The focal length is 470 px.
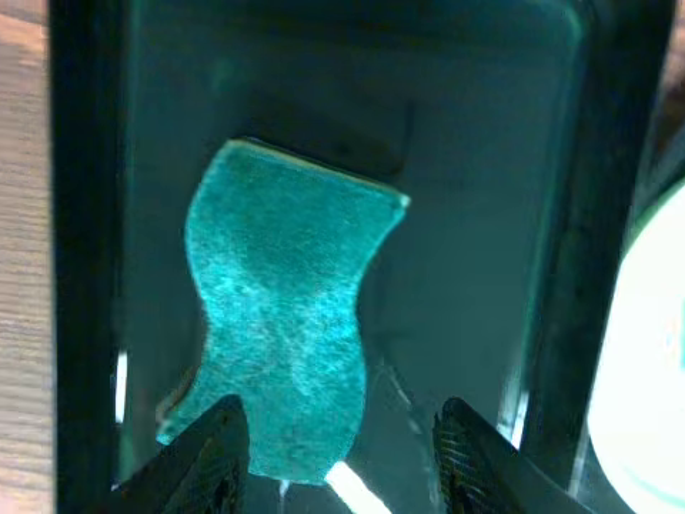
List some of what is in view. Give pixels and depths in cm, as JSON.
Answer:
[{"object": "sponge", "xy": [288, 307], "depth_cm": 16.6}]

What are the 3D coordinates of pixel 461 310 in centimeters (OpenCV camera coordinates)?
(5.1, 2.3, 19.9)

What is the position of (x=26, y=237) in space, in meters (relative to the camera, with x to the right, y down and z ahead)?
(-0.126, -0.008, 0.184)

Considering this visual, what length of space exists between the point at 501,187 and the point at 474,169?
14 mm

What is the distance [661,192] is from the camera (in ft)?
0.589

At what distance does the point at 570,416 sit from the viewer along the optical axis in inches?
7.19

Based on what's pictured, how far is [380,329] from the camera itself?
19.8 cm

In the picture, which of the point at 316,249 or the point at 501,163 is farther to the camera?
the point at 501,163

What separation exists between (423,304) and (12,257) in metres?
0.169

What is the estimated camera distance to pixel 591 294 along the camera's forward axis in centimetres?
17.3

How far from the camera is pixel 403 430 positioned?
0.207 metres

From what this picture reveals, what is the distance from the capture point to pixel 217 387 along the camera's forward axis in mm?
172

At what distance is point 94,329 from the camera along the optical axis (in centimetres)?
17.1

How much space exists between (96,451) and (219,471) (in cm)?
13.7

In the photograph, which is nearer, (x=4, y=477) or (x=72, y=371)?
(x=72, y=371)

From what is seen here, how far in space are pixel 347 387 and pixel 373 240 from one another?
2.25 inches

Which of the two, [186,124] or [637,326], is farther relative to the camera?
[637,326]

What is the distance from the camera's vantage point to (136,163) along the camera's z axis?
178 mm
